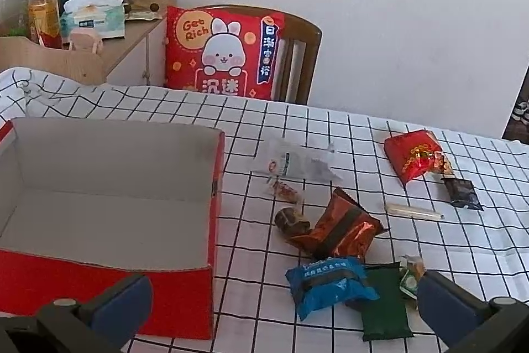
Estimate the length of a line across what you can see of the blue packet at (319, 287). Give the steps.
Physical span ≈ 7.8 cm
Edges: (292, 295), (365, 275)
Span in pixels = √((365 - 292)² + (295 - 275)²) = 76 px
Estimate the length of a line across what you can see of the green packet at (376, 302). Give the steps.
Physical span ≈ 4.9 cm
Edges: (355, 307), (402, 298)
Span in pixels = √((402 - 355)² + (307 - 298)²) = 48 px
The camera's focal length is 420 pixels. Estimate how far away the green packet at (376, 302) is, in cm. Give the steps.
Distance = focal length × physical span / span in pixels = 420 × 4.9 / 48 = 42.9 cm
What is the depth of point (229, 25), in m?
1.142
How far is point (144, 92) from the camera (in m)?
0.734
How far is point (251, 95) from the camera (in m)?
1.226
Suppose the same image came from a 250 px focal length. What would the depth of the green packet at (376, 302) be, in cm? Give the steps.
Distance = focal length × physical span / span in pixels = 250 × 4.9 / 48 = 25.5 cm
